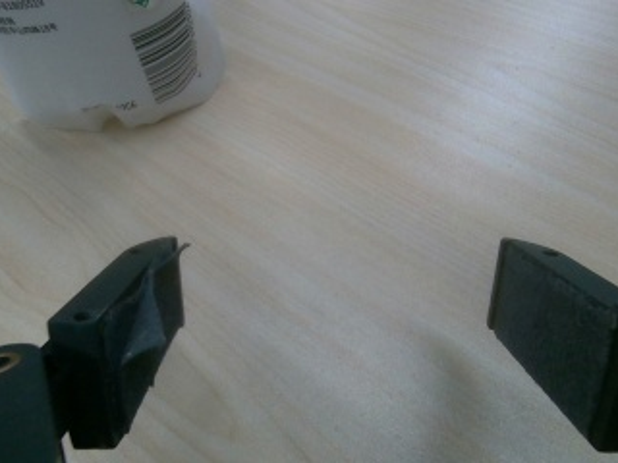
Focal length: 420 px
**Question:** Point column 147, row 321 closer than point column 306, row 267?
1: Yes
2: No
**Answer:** 1

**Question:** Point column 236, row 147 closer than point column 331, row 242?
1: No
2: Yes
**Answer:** 1

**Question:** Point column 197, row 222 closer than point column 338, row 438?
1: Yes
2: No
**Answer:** 2

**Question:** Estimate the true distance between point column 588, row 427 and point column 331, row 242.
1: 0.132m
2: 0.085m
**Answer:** 2

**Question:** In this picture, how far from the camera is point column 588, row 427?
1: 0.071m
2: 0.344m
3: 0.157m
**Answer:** 1

